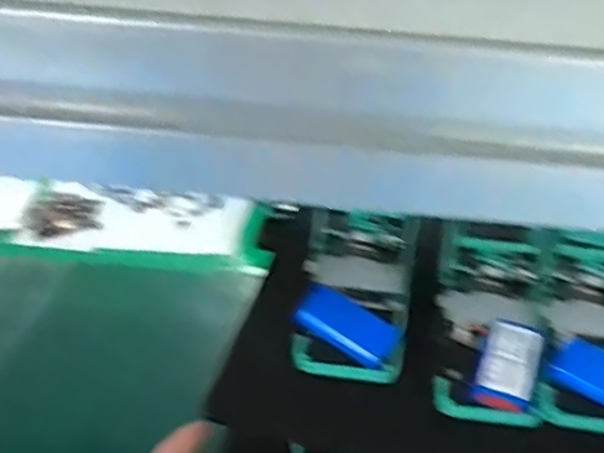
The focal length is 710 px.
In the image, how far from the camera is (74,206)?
0.850 meters

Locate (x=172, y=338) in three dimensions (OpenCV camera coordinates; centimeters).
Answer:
(-12.4, 11.2, 70.1)

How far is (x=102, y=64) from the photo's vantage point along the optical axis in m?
0.162

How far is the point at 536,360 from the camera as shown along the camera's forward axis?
0.483 meters

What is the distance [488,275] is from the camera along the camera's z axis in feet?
1.786

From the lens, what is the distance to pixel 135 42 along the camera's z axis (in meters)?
0.158

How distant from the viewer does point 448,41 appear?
153mm

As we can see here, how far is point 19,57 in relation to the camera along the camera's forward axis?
15.9cm

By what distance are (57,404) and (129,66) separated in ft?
1.805

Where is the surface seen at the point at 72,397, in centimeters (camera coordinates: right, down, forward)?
(-20.6, 15.8, 65.1)

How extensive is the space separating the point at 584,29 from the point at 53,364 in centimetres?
59.4

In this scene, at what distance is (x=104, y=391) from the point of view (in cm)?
66.8

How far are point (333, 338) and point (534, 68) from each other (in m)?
0.391

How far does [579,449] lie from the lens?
0.461 meters

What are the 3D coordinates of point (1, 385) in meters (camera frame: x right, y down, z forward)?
(-0.256, 0.139, 0.624)
